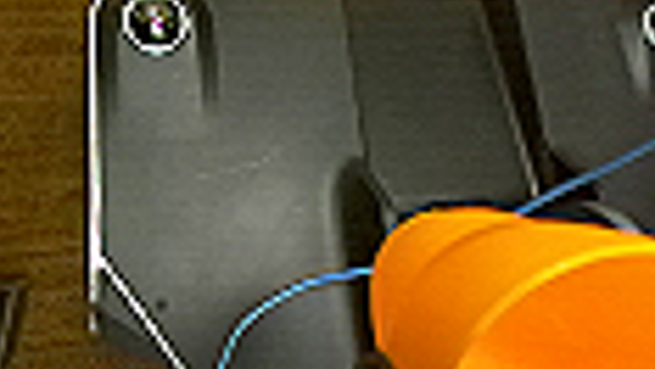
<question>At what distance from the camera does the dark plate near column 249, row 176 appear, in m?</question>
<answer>It's 0.426m away.</answer>
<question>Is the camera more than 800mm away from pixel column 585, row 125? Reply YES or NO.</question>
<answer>NO</answer>
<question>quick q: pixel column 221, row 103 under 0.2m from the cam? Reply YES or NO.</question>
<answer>NO</answer>
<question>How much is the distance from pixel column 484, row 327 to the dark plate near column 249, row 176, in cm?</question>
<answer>About 31.7cm apart.</answer>
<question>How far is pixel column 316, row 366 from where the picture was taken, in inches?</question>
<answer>Looks like 16.0in.</answer>
